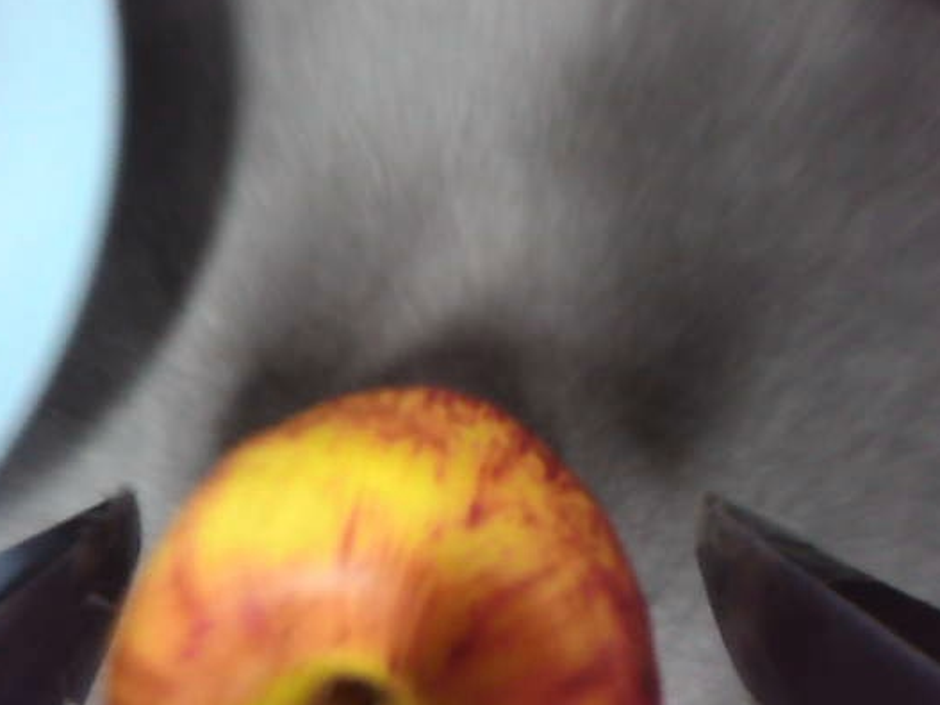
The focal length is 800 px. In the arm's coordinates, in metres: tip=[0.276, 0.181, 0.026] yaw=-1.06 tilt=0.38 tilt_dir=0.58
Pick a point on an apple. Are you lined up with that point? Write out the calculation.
Apple: at (382, 604)
Spot straight below the gripper: (421, 515)
Offset right in the image ≈ -0.003 m
Offset up in the image ≈ -0.001 m
Image right, in the arm's axes = (cos(yaw), sin(yaw)) = (cos(-1.06), sin(-1.06)) = (0.489, -0.872)
Image up, in the arm's axes = (-sin(yaw), cos(yaw)) = (0.872, 0.489)
Move = offset right × image right + offset up × image up = -0.003 × (0.489, -0.872) + (-0.001) × (0.872, 0.489) = (-0.002, 0.002) m
New position = tip + move = (0.276, 0.181) + (-0.002, 0.002) = (0.274, 0.183) m
Distance to move = √((-0.002)² + 0.002²) = 0.003 m
Lined up (within 0.02 m)? 0.003 < 0.02, so yes
